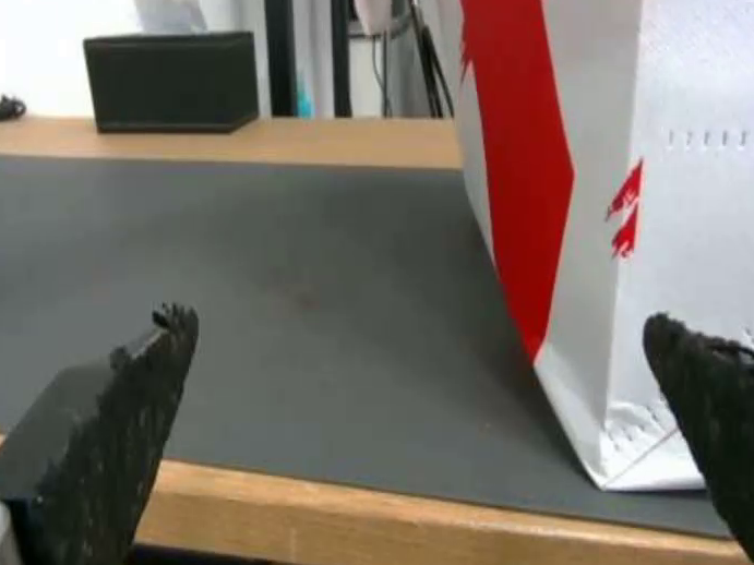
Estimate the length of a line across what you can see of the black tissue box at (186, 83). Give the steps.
True span ≈ 22.6 cm
Edges: (89, 86), (255, 81)
Span in the image = sqrt((255 - 89)^2 + (86 - 81)^2) = 166 px
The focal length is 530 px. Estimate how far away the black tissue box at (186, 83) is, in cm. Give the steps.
Depth = focal length * true span / span in the image = 530 * 22.6 / 166 = 72.2 cm
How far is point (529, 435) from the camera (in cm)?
23.3
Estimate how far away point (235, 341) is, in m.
0.30
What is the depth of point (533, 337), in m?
0.21
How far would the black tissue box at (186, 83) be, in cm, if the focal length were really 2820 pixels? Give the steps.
Depth = focal length * true span / span in the image = 2820 * 22.6 / 166 = 383.9 cm
